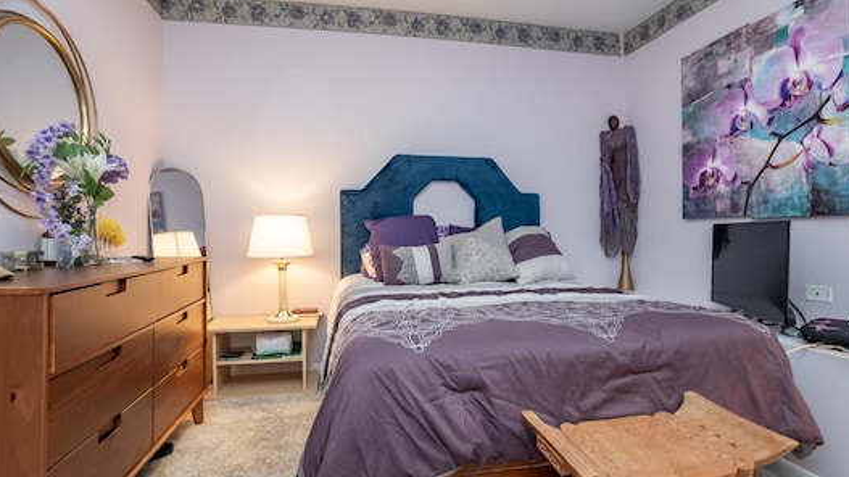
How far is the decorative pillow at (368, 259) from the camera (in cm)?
322.5
